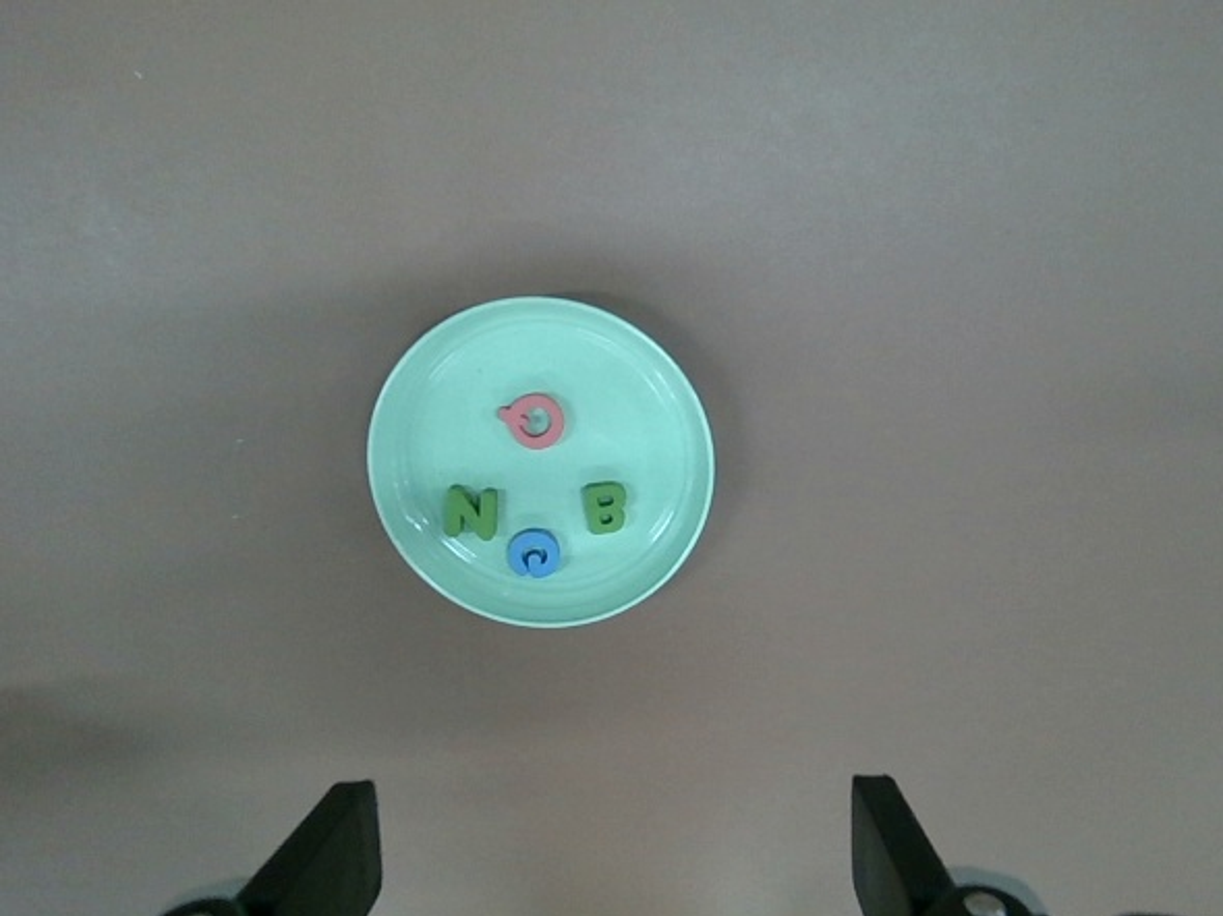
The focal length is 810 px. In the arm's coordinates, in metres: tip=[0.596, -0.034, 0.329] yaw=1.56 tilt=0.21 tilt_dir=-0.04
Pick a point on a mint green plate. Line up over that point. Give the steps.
Mint green plate: pixel (633, 430)
Where the gripper would land: (646, 426)
Gap right in the image ≈ -0.008 m
Gap up in the image ≈ -0.002 m
Image right, in the arm's axes = (cos(yaw), sin(yaw)) = (cos(1.56), sin(1.56)) = (0.011, 1.000)
Image up, in the arm's axes = (-sin(yaw), cos(yaw)) = (-1.000, 0.011)
Move = gap right * image right + gap up * image up = -0.008 * (0.011, 1.000) + (-0.002) * (-1.000, 0.011) = (0.002, -0.008) m
Target = tip + move = (0.596, -0.034) + (0.002, -0.008) = (0.598, -0.042) m
Distance to move = sqrt(0.002^2 + (-0.008)^2) = 0.008 m
Lined up before the move (within 0.02 m)? 0.008 < 0.02, so yes
